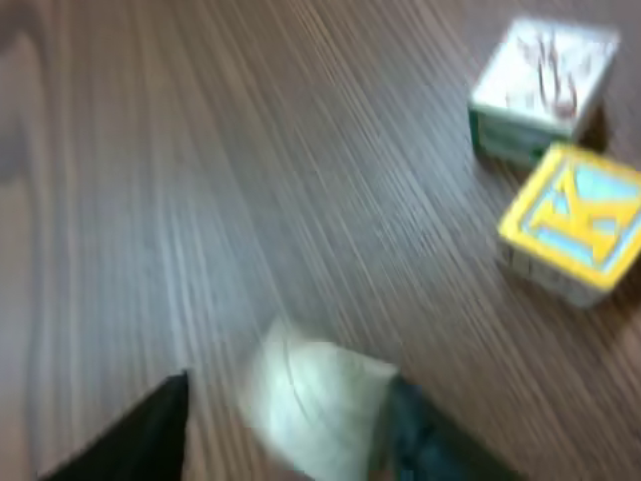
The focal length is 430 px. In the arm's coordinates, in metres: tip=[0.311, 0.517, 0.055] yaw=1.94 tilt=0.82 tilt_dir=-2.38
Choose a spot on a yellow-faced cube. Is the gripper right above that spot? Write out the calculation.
Yellow-faced cube: at (582, 218)
Spot straight below the gripper: (358, 392)
Gap right in the image ≈ 0.068 m
Gap up in the image ≈ 0.042 m
Image right, in the arm's axes = (cos(yaw), sin(yaw)) = (cos(1.94), sin(1.94)) = (-0.361, 0.933)
Image up, in the arm's axes = (-sin(yaw), cos(yaw)) = (-0.933, -0.361)
Move = gap right × image right + gap up × image up = 0.068 × (-0.361, 0.933) + 0.042 × (-0.933, -0.361) = (-0.064, 0.048) m
Goal = tip + move = (0.311, 0.517) + (-0.064, 0.048) = (0.247, 0.565) m
Distance to move = √((-0.064)² + 0.048²) = 0.080 m
Lined up (within 0.02 m)? 0.080 ≥ 0.02, so no
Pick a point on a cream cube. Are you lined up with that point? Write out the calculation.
Cream cube: at (536, 98)
Spot straight below the gripper: (358, 392)
Gap right in the image ≈ 0.064 m
Gap up in the image ≈ 0.078 m
Image right, in the arm's axes = (cos(yaw), sin(yaw)) = (cos(1.94), sin(1.94)) = (-0.361, 0.933)
Image up, in the arm's axes = (-sin(yaw), cos(yaw)) = (-0.933, -0.361)
Move = gap right × image right + gap up × image up = 0.064 × (-0.361, 0.933) + 0.078 × (-0.933, -0.361) = (-0.096, 0.032) m
Goal = tip + move = (0.311, 0.517) + (-0.096, 0.032) = (0.215, 0.549) m
Distance to move = √((-0.096)² + 0.032²) = 0.101 m
Lined up (within 0.02 m)? 0.101 ≥ 0.02, so no
